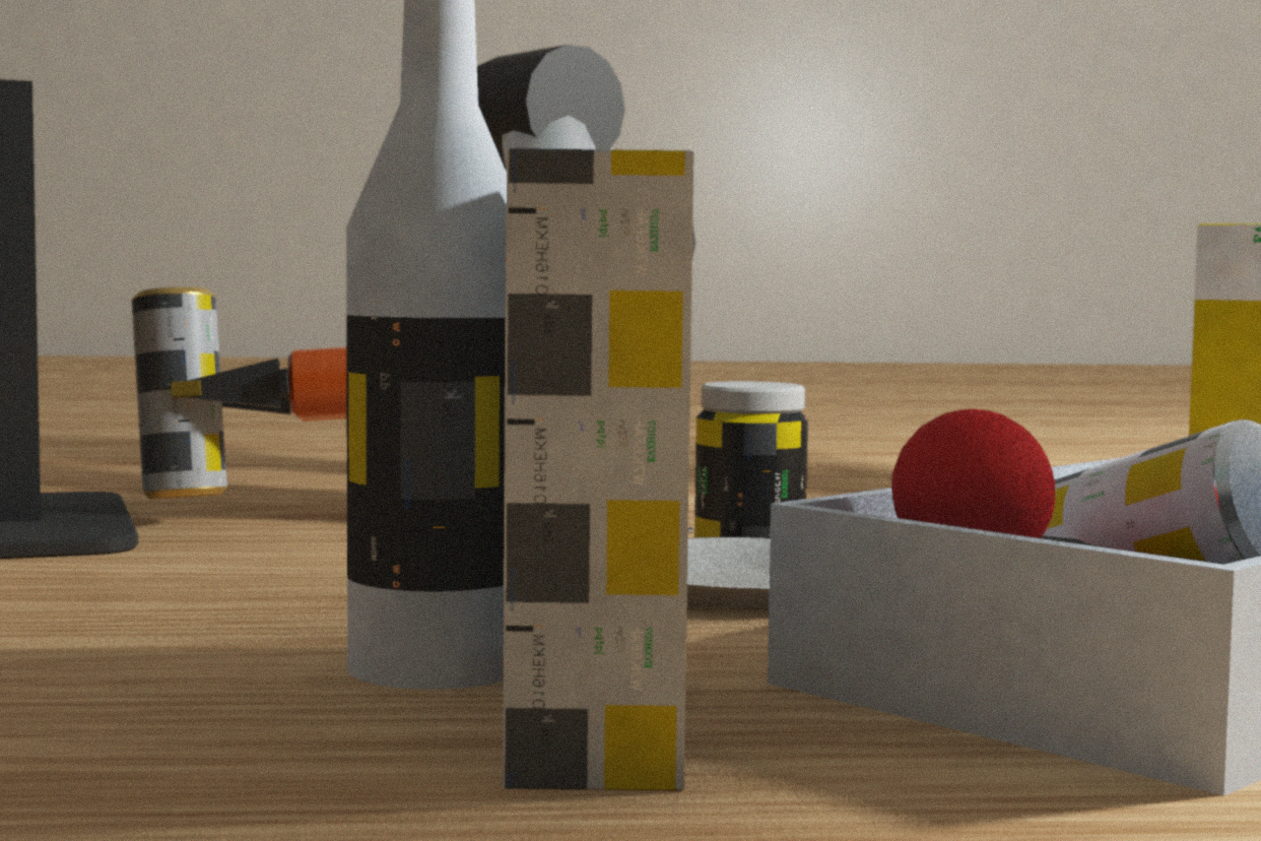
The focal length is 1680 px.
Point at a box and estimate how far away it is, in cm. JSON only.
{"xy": [596, 467], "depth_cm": 53.9}
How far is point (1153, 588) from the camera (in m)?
0.57
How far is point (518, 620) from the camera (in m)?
0.54
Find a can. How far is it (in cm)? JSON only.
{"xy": [165, 420], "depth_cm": 106.6}
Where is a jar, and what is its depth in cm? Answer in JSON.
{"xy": [748, 456], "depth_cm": 98.6}
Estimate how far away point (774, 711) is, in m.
0.65
